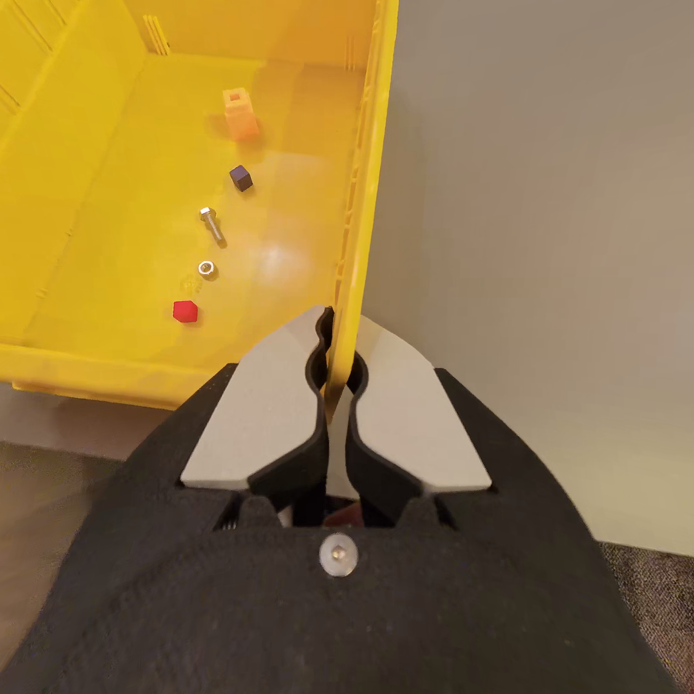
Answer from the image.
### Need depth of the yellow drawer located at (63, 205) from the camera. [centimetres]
Roughly 19.7 centimetres.

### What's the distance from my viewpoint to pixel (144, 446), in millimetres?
Estimated at 69 millimetres.

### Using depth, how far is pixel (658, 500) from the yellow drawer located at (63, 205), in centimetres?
That's roughly 38.9 centimetres.

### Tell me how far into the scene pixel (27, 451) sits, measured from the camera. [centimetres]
It's about 21.4 centimetres away.

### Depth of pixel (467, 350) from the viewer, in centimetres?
19.4 centimetres, roughly.

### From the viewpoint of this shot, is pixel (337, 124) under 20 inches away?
yes

